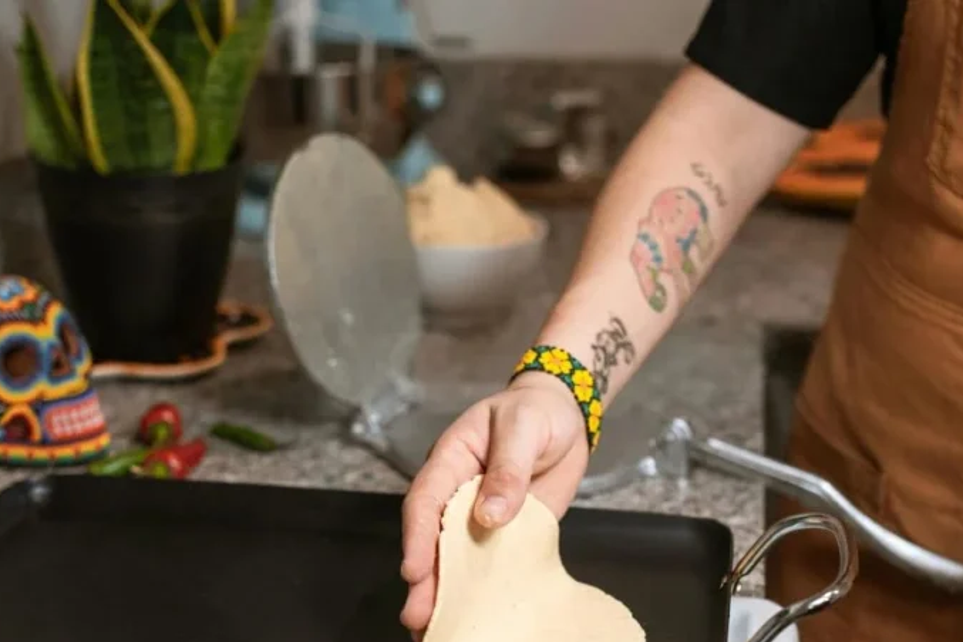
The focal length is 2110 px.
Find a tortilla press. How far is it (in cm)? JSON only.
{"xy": [381, 311], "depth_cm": 144.6}
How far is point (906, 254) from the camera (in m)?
1.284
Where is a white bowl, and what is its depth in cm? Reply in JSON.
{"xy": [478, 279], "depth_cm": 157.6}
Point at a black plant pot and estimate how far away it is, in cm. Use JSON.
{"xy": [142, 255], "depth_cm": 141.3}
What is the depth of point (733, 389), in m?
1.493
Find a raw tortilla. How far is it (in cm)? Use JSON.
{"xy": [518, 624], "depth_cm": 108.3}
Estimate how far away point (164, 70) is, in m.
1.369
